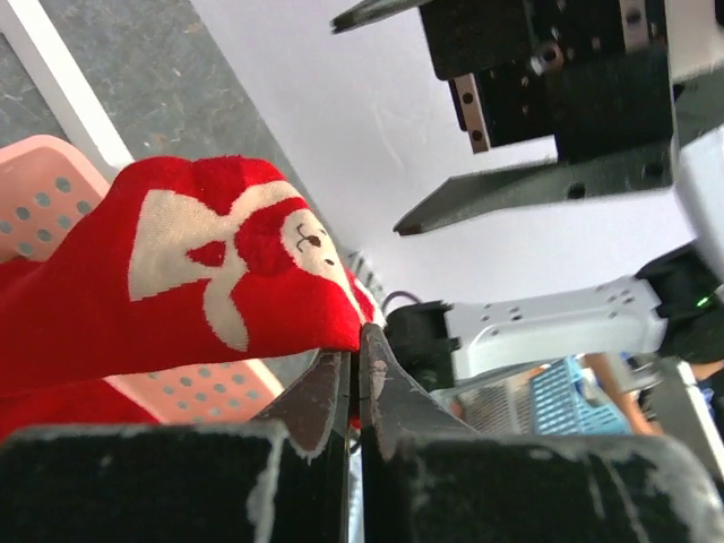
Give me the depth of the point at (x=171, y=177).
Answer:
15.2 cm
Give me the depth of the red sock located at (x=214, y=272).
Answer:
14.0 cm
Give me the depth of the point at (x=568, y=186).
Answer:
21.9 cm
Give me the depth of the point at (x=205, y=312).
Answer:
13.6 cm
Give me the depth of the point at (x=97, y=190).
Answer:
25.0 cm
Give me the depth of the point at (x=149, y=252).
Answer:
14.3 cm
